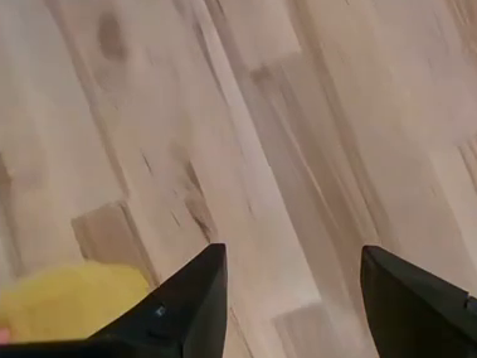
* **jaw tips to the yellow tray at (22, 305) forward along the approach axis (millimeters):** 123
* **Cam view up-or-down from the gripper's centerline for the yellow tray at (22, 305):** down
* **the yellow tray at (22, 305) lateral displacement from the jaws (millimeters):** left by 170
